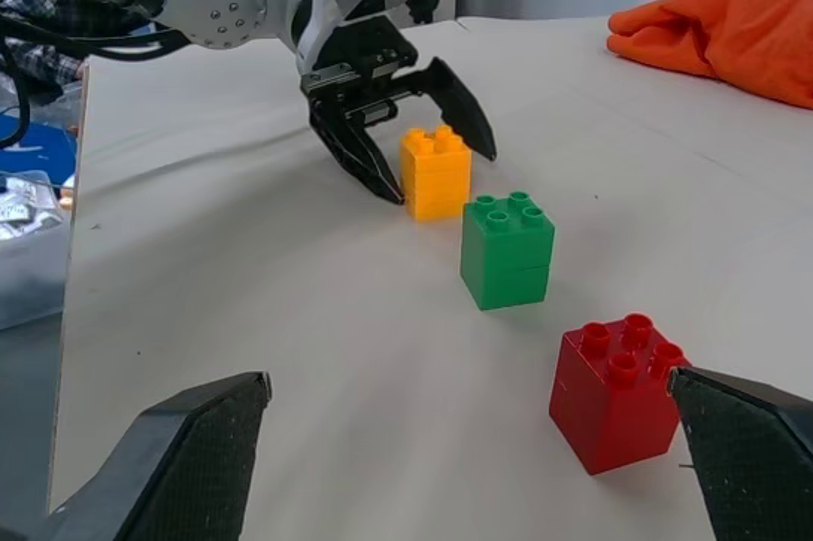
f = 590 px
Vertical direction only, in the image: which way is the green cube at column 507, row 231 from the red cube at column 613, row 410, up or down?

up

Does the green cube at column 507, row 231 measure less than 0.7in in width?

no

